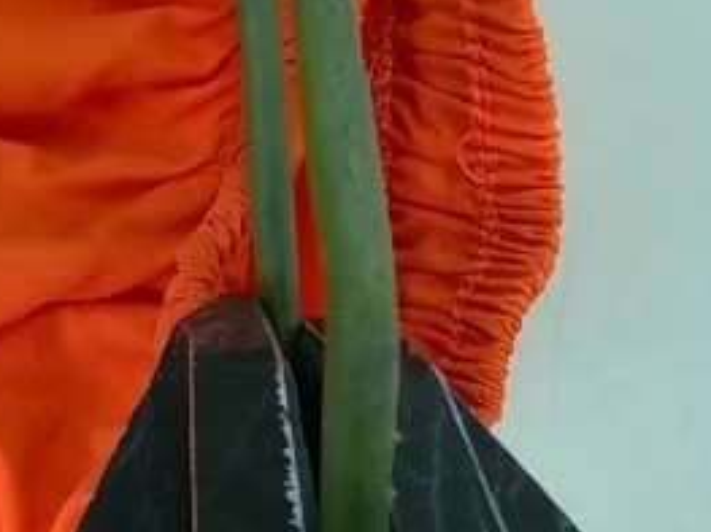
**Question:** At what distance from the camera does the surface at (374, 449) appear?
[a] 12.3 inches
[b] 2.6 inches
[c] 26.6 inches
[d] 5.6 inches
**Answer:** [b] 2.6 inches

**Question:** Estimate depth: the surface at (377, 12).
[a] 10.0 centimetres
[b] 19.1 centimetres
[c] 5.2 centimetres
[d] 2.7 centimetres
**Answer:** [a] 10.0 centimetres

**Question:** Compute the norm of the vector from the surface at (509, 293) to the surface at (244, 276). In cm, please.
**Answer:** 2.6 centimetres.

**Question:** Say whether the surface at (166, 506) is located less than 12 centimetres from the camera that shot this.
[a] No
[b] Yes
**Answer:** [b] Yes

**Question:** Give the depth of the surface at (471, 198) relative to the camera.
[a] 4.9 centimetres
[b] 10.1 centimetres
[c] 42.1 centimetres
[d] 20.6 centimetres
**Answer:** [b] 10.1 centimetres

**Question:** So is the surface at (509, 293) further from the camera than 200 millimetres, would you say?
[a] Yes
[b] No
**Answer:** [b] No

